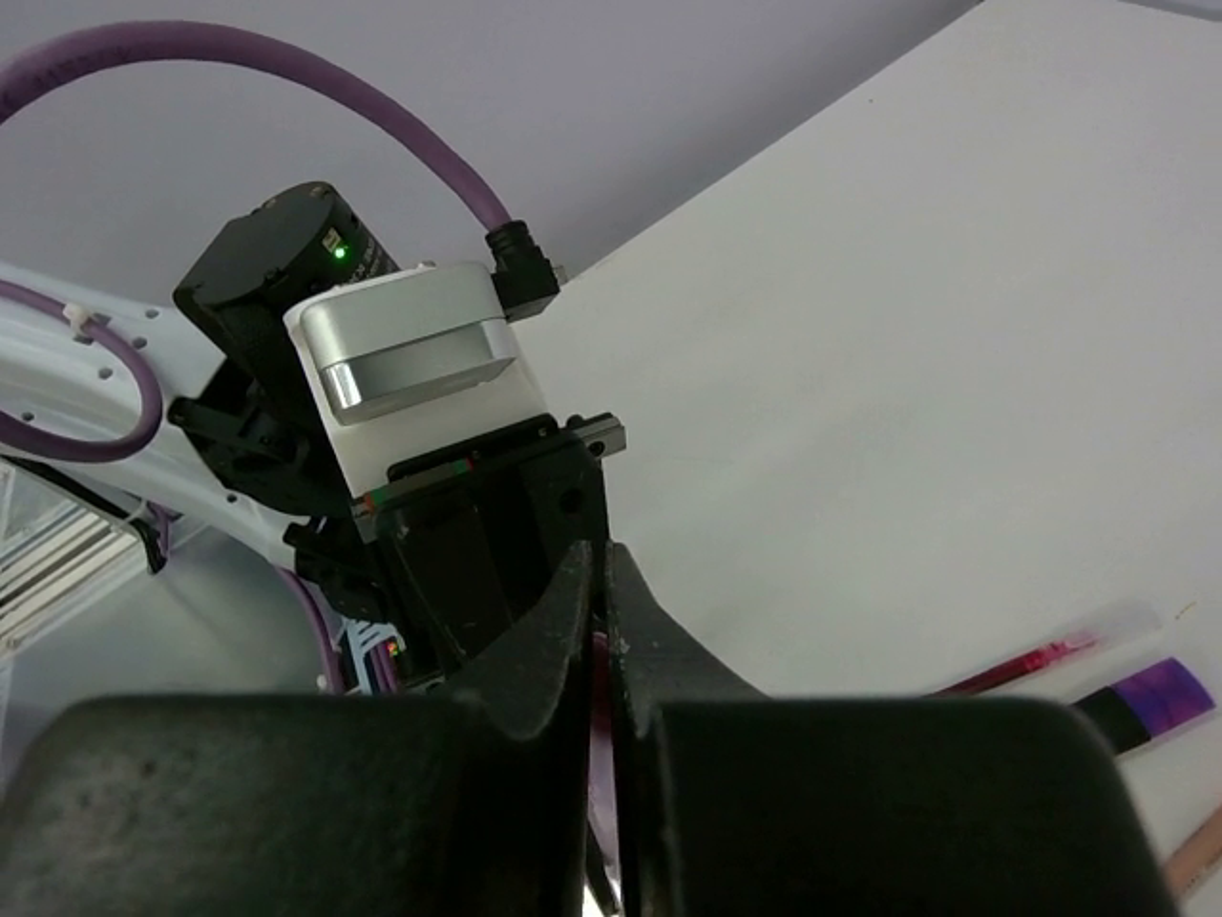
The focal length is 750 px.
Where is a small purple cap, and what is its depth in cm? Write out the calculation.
Location: (1165, 692)
Opposite edges: (1132, 712), (1195, 680)
Size in the image = √((1195 − 1132)² + (712 − 680)²) = 71 px
Actual size ≈ 3.2 cm
Depth = focal length × actual size / size in the image = 750 × 3.2 / 71 = 33.8 cm
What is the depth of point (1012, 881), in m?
0.030
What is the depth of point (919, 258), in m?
0.561
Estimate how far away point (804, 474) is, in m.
0.493
